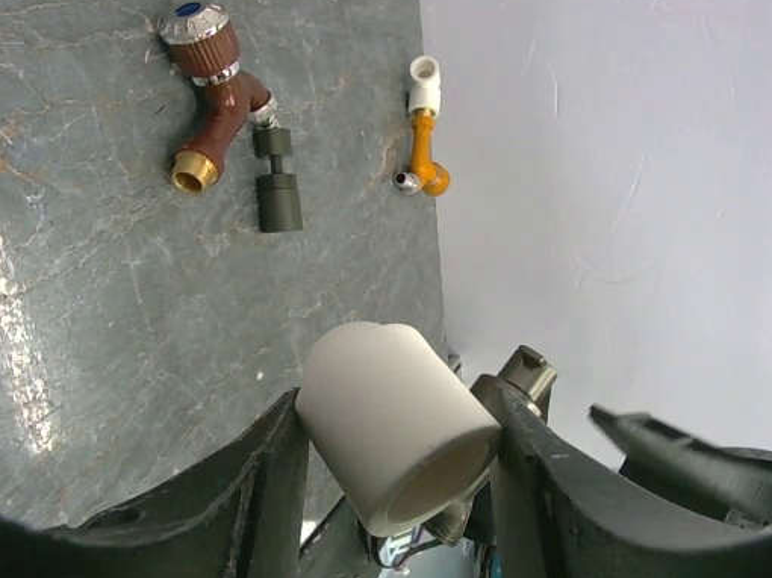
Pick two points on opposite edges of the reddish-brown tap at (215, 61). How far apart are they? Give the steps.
True size ~ 8.1 cm
Opposite edges: (211, 4), (224, 157)
Apparent size = sqrt((224 - 211)**2 + (157 - 4)**2) = 154 px
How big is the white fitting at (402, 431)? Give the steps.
True size ~ 4.9 cm
Opposite edges: (334, 328), (449, 501)
Apparent size = sqrt((449 - 334)**2 + (501 - 328)**2) = 208 px
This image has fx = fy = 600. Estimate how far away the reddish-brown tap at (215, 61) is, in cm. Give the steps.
Depth = focal length * true size / apparent size = 600 * 8.1 / 154 = 31.6 cm
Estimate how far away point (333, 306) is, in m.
0.53
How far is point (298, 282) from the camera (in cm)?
46.9
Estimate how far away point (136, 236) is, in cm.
31.1
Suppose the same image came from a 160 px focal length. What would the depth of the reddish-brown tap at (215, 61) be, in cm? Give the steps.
Depth = focal length * true size / apparent size = 160 * 8.1 / 154 = 8.4 cm
